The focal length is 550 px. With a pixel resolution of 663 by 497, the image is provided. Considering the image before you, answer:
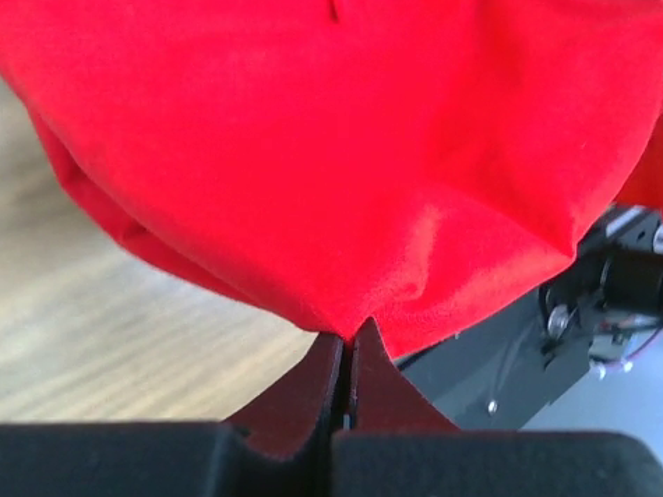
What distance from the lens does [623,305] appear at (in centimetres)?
46.8

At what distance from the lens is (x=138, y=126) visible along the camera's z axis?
0.757 ft

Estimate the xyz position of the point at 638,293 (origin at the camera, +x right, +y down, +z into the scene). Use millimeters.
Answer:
(266, 39, 450)

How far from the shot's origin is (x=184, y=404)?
29.5cm

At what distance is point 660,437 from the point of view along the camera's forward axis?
0.629 m

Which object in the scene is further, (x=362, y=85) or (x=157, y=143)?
(x=362, y=85)

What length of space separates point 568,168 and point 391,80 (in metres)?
0.126

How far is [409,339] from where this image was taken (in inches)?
6.30

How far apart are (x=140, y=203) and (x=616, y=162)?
0.576ft

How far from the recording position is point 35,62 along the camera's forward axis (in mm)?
225

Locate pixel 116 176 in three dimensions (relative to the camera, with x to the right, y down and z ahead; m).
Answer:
(-0.077, -0.026, 0.204)

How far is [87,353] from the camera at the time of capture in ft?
0.869

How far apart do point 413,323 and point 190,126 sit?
0.144 meters

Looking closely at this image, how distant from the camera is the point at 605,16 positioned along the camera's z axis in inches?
8.81

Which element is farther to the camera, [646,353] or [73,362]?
[646,353]

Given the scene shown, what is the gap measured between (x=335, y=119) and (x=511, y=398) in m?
0.299

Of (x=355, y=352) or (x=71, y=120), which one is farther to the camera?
(x=71, y=120)

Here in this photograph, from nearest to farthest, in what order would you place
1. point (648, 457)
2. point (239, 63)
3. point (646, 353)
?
point (648, 457), point (239, 63), point (646, 353)

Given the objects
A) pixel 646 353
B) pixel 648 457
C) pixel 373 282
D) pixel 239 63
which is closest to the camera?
pixel 648 457

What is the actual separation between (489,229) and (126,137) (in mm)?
145

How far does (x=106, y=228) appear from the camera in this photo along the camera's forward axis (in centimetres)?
24.4

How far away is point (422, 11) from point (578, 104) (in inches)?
5.66

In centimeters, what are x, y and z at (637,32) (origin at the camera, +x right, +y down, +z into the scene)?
(12.7, -9.0, 21.7)
